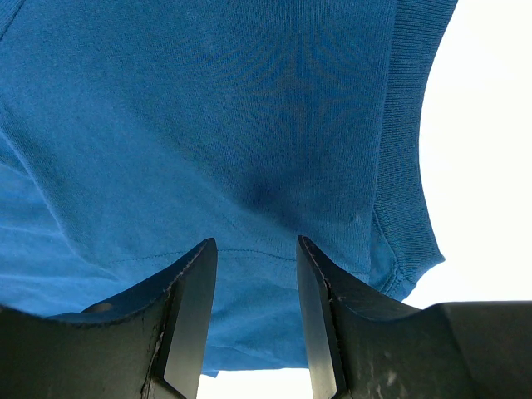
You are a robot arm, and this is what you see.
Question: Would the gripper still be short of the navy blue soft cloth t-shirt @ (x=167, y=125) after advancing 1.4 cm in the direction it points?
[A] No [B] Yes
Answer: [B]

Question: side-to-side offset of the navy blue soft cloth t-shirt @ (x=167, y=125) from fingertips
[A] 3.4 cm to the left [B] 3.4 cm to the right
Answer: [A]

